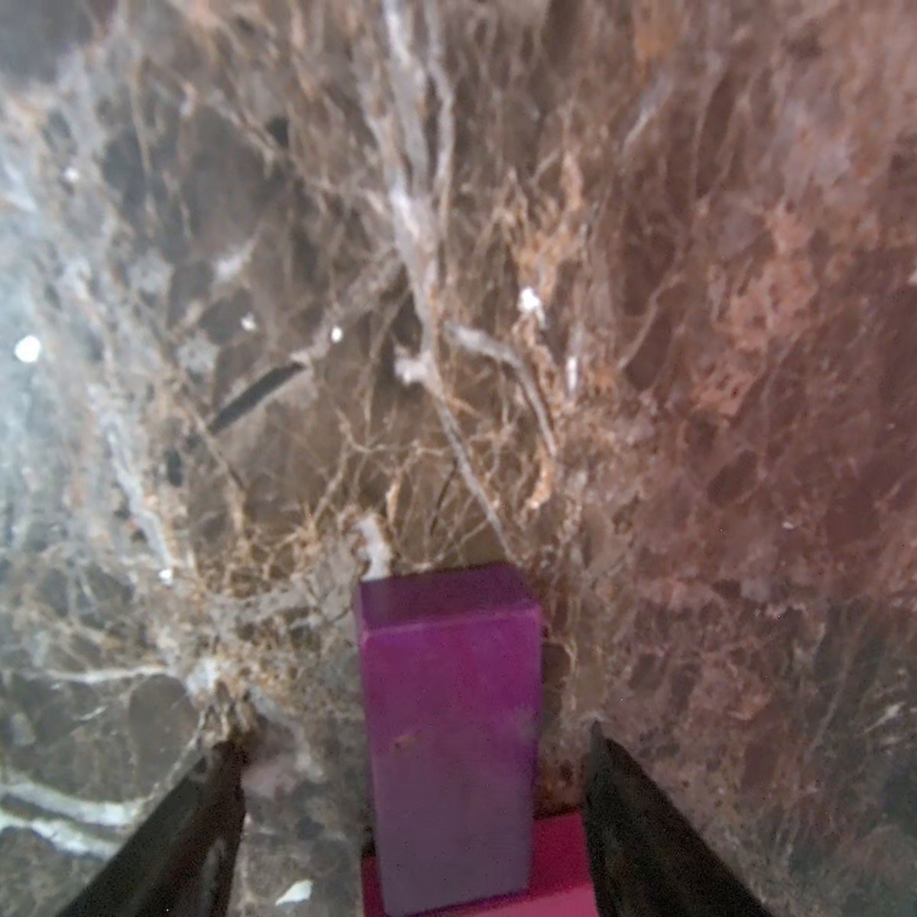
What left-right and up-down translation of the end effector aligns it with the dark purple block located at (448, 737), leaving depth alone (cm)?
0.6 cm right; 1.3 cm up

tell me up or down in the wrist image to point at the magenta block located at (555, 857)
down

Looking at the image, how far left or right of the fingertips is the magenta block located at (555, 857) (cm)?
2.9 cm right

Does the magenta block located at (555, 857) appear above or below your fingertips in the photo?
below

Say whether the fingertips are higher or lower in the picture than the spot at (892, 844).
higher

